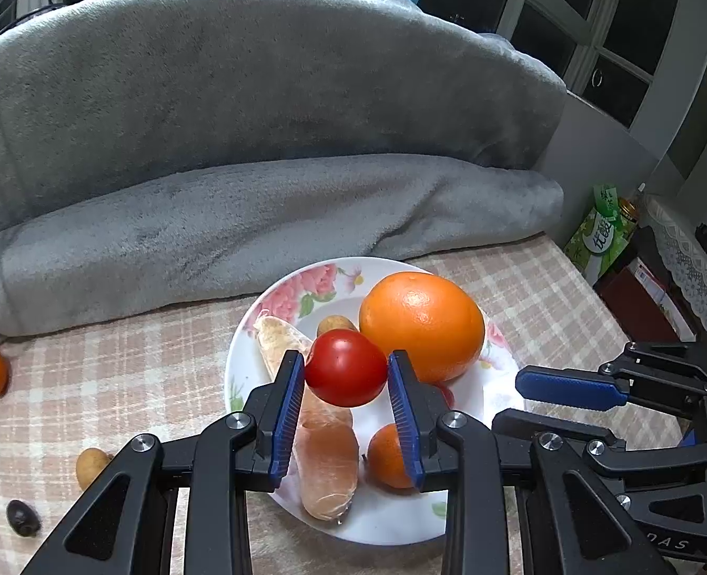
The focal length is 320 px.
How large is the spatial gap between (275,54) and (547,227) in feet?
1.191

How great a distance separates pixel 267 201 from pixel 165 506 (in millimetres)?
188

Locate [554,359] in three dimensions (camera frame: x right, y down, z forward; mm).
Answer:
(182, 67, 249)

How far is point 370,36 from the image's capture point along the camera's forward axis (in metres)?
0.167

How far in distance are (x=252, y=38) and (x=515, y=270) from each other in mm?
316

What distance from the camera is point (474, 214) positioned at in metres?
0.287

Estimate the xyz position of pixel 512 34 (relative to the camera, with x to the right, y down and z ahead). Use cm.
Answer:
(66.4, -102.8, 90.5)

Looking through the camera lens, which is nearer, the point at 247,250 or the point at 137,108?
the point at 137,108

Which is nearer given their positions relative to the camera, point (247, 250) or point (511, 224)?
point (247, 250)

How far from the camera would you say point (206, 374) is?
0.181m

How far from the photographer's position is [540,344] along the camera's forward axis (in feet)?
0.841

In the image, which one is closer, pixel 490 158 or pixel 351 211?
pixel 351 211

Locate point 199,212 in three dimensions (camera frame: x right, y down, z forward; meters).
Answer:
(-0.096, -0.046, 0.182)

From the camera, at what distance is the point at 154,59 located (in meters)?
0.122

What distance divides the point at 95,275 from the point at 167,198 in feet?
0.223

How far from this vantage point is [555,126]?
0.983ft

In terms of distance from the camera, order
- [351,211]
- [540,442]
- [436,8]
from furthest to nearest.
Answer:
[436,8] → [351,211] → [540,442]

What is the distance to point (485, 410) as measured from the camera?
183 millimetres

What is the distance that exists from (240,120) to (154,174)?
6.9 centimetres

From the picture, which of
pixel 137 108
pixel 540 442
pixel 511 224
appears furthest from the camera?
pixel 511 224

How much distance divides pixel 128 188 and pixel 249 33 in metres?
0.122

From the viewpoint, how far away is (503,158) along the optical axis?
32.2cm

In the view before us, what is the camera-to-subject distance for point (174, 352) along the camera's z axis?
0.183 meters
